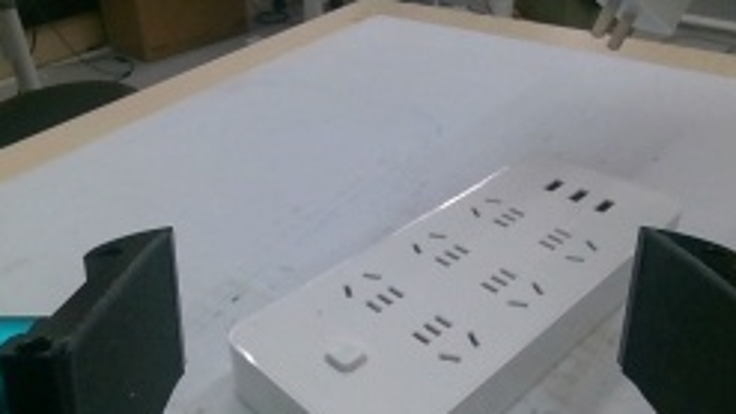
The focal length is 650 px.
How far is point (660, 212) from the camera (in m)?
0.305
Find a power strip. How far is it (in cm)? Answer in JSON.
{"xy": [409, 344], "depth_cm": 24.1}
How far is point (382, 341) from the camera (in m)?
0.243
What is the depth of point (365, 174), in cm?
40.5
